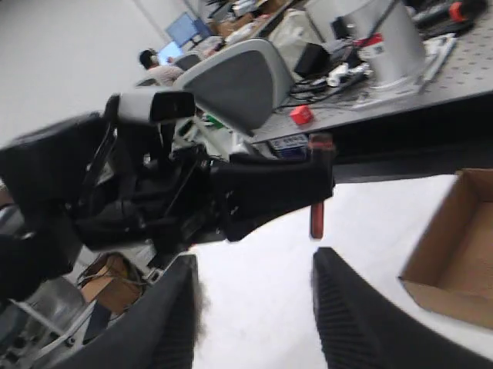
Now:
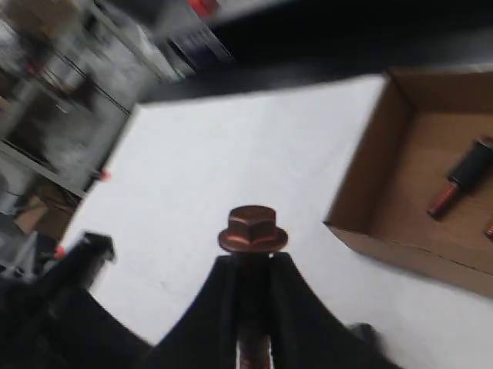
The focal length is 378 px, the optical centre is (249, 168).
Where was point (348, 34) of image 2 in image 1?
[423, 140]
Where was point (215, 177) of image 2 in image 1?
[300, 250]
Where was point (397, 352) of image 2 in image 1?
out of view
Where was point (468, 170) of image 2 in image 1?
out of view
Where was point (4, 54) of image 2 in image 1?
hidden
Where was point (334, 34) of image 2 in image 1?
[410, 140]
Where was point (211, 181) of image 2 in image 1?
[296, 253]
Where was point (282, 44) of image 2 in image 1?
[362, 145]
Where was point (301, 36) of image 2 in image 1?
[380, 139]
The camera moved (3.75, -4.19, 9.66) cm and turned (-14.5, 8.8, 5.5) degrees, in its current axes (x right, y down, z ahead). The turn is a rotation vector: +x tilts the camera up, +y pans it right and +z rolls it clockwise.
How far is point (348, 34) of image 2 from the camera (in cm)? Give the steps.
In image 1: (423, 140)
Lens distortion: small
Corrected for the turn = (423, 140) rotated by (14.5, -8.8, -5.5) degrees = (356, 30)
Parallax in x = 356 − 348 = 8 px, too small to triangulate
Depth by eye ≈ 50.9 cm
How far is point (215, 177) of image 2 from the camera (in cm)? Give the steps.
In image 1: (300, 250)
Lens distortion: small
Corrected for the turn = (300, 250) rotated by (14.5, -8.8, -5.5) degrees = (244, 150)
Parallax in x = 244 − 215 = 29 px
Pixels from centre = 244 − 249 = -5 px
Depth = (focal length × move right − pixels from centre × move ahead) ÷ parallax = (378 × 3.75 − (-5) × 9.66) ÷ 29 = (1417.5 − (-48.3)) ÷ 29 = 1465.8 ÷ 29 = 50.5 cm
